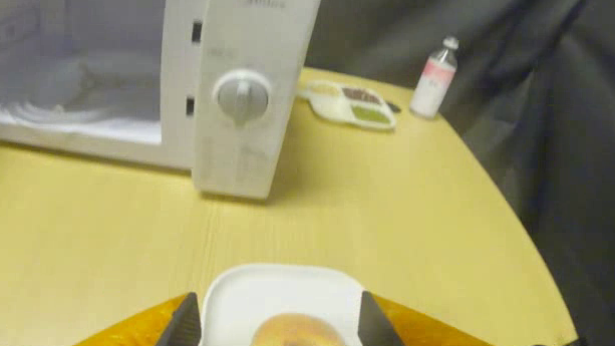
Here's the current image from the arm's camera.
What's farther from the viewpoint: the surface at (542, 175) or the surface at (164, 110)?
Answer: It would be the surface at (542, 175).
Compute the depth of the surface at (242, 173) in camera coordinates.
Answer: Somewhere near 12.3 inches.
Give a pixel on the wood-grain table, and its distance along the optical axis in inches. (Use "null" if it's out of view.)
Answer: (40, 251), 8.4 inches
